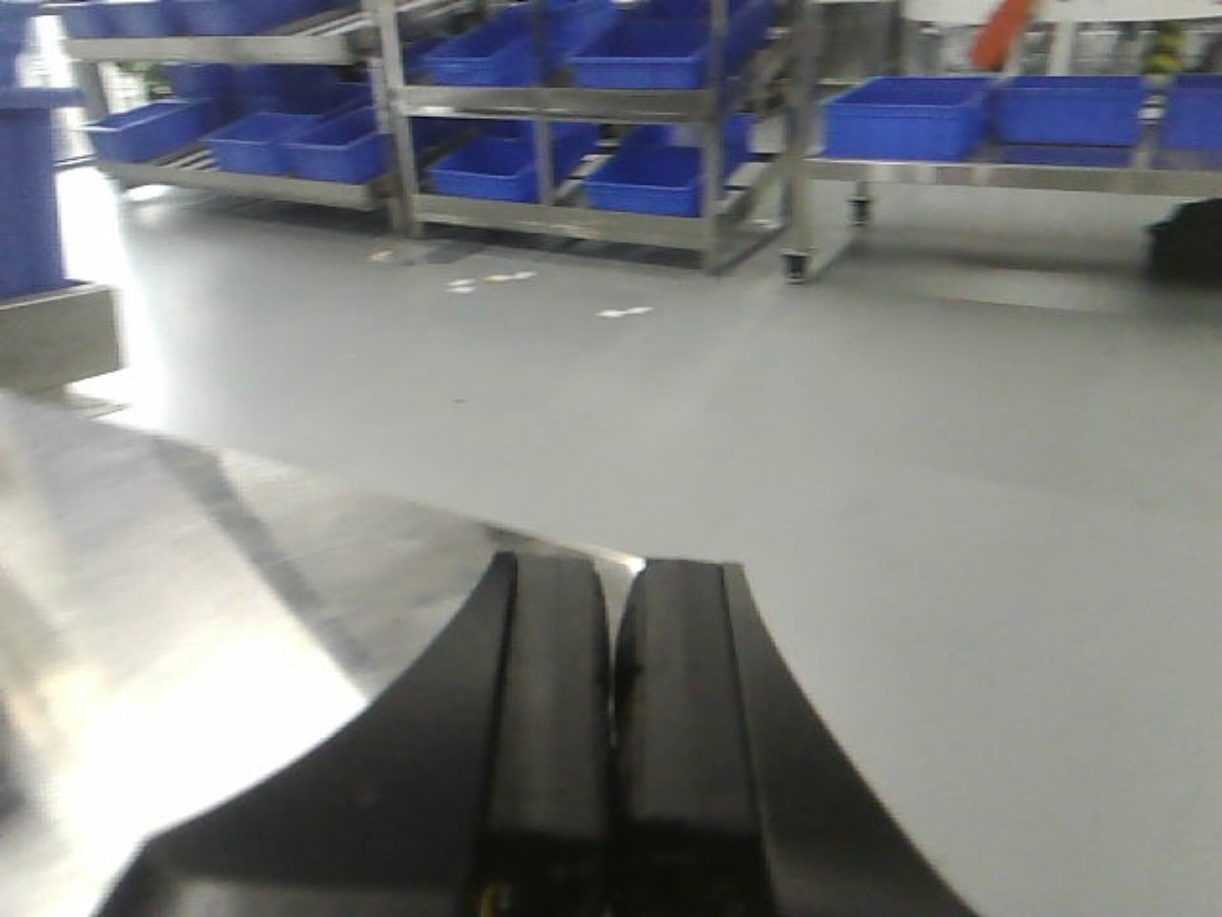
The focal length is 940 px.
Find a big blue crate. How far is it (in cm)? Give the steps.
Pixel: (898, 115)
Edges: (825, 118), (984, 118)
Size in pixels = 984 - 825 = 159 px
True size: about 45.4 cm
Distance from the camera = focal length * true size / size in pixels = 940 * 45.4 / 159 = 268.4 cm
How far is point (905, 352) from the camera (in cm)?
240.6
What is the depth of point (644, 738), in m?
0.086
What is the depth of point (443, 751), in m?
0.080
